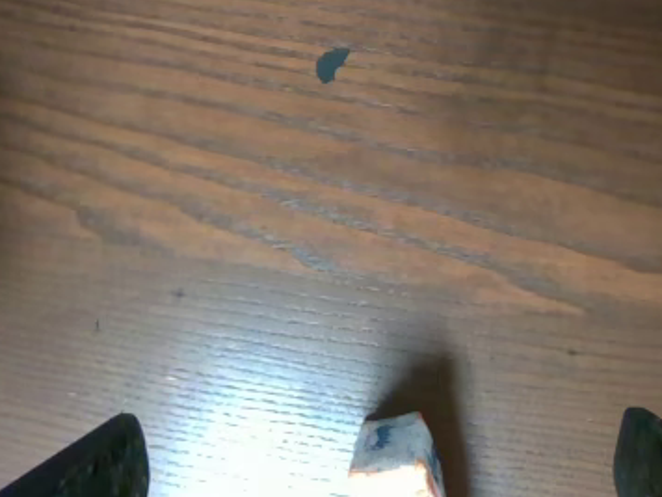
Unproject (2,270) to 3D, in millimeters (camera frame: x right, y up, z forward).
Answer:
(-139, -9, 266)

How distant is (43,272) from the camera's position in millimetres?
263

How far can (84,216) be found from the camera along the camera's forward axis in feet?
0.850

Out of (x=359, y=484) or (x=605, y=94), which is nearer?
(x=359, y=484)

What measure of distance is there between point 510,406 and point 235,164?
0.147m

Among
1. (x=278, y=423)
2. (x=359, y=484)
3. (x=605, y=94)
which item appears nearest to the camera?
(x=359, y=484)

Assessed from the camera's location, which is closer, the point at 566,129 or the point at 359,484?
the point at 359,484

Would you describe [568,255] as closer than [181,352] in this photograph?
Yes

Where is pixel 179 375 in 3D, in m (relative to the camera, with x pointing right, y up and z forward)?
(-0.062, -0.053, 0.256)

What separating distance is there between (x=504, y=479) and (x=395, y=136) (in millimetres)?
143

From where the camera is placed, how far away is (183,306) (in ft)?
0.834

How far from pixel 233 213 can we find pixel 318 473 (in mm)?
112

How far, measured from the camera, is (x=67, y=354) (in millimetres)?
263

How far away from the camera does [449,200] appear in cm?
23.6

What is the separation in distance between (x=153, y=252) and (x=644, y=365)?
20.2 centimetres

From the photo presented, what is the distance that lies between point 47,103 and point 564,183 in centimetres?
21.4

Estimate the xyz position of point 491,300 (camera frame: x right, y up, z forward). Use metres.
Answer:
(0.064, -0.021, 0.235)

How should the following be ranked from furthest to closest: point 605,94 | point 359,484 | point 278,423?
point 278,423, point 605,94, point 359,484

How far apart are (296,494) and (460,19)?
20.2cm

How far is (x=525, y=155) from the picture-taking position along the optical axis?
0.756 feet

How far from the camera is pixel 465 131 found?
0.766ft

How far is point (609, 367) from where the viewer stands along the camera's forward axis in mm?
229

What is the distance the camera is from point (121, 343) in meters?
0.259
